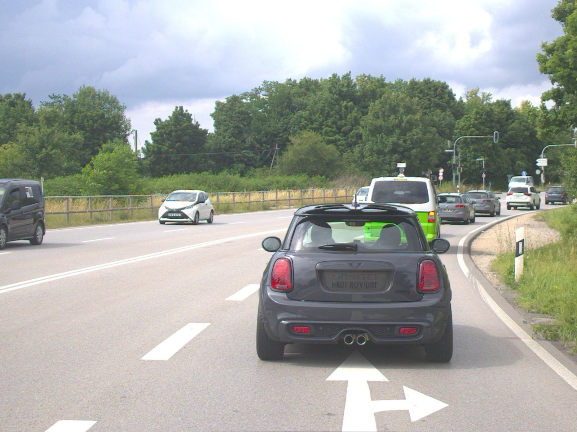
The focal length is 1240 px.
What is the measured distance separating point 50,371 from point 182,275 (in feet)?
39.4

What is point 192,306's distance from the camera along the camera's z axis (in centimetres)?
1631

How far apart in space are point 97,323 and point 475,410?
649 cm

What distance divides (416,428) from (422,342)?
1859 millimetres

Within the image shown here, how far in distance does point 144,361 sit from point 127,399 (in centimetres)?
197

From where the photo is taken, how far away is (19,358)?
11.3m

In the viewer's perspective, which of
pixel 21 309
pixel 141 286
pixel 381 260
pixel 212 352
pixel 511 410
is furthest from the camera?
pixel 141 286

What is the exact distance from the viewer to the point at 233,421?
8297 mm

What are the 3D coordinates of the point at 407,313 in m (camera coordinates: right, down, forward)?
(0.98, 0.79, 10.14)

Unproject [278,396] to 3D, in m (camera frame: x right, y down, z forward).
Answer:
(-0.08, 1.36, 9.36)

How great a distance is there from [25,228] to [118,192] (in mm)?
35151

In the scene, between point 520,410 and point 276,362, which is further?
point 276,362

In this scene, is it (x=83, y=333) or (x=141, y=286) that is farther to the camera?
(x=141, y=286)

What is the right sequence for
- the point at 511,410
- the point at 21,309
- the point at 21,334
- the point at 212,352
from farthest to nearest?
the point at 21,309, the point at 21,334, the point at 212,352, the point at 511,410

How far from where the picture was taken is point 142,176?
67.5 metres

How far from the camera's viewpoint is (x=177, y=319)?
48.0 ft

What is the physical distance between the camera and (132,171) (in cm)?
6786

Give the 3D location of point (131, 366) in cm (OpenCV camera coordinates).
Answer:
(-137, 131, 1079)

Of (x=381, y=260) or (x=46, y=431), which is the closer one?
(x=46, y=431)

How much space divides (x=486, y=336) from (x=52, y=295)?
718cm

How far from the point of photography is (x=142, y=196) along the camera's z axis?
224 feet

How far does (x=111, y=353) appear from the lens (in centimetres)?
1159

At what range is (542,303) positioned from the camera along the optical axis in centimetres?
1659
